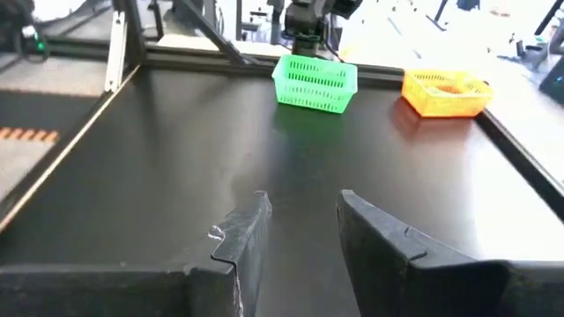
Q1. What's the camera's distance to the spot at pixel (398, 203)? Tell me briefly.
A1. Looks like 38.8 centimeters.

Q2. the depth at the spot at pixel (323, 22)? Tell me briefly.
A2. It's roughly 54.9 centimeters from the lens.

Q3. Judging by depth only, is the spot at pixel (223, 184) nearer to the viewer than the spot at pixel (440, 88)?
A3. Yep.

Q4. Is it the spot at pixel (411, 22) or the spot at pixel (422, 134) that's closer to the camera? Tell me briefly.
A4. The spot at pixel (422, 134) is nearer.

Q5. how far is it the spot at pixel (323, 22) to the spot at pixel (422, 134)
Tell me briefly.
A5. I get 27.9 centimeters.

